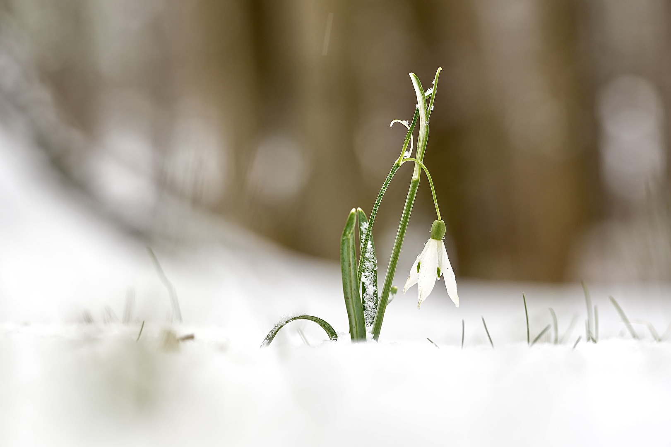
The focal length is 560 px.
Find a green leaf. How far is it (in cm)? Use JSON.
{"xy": [351, 280], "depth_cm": 16.5}
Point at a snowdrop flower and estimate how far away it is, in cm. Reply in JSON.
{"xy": [433, 266], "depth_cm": 16.3}
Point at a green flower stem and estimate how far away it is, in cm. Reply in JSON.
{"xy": [408, 199], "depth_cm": 16.8}
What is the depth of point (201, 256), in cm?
17.1
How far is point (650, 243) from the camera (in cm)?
21.4
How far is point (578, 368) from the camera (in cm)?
13.2
